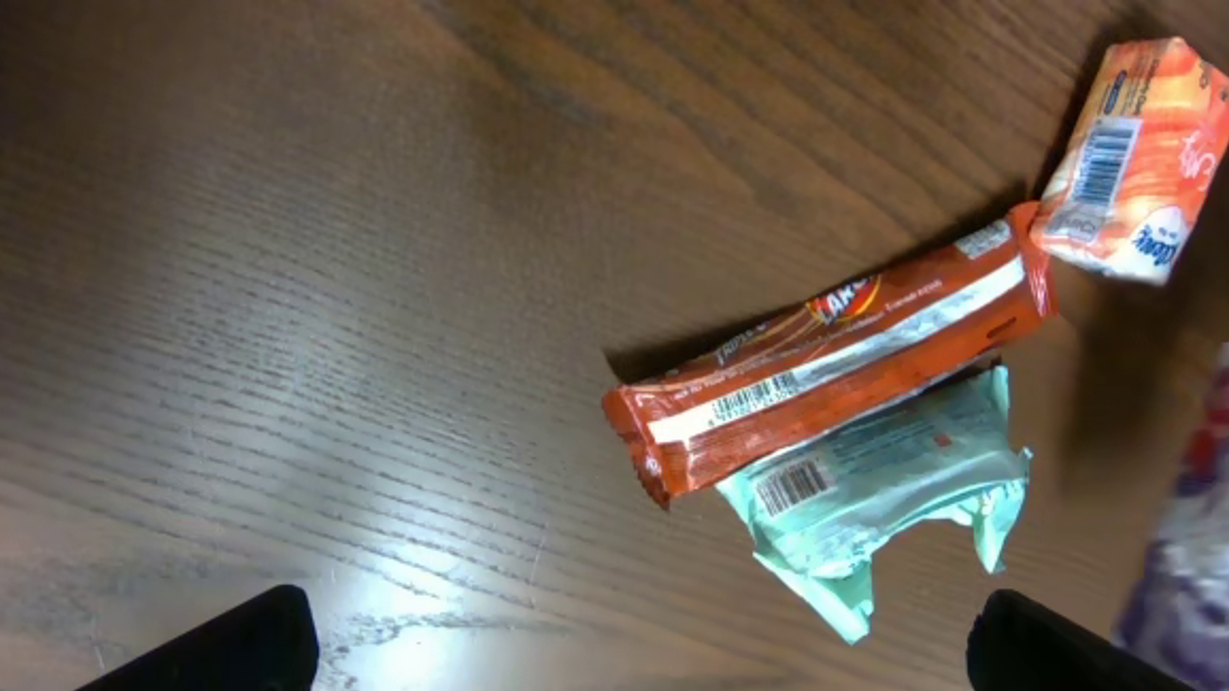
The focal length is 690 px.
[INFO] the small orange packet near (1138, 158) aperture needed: 48 mm
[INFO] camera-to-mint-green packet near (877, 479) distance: 243 mm
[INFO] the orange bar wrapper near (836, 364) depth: 241 mm
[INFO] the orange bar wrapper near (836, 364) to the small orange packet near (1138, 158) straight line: 121 mm
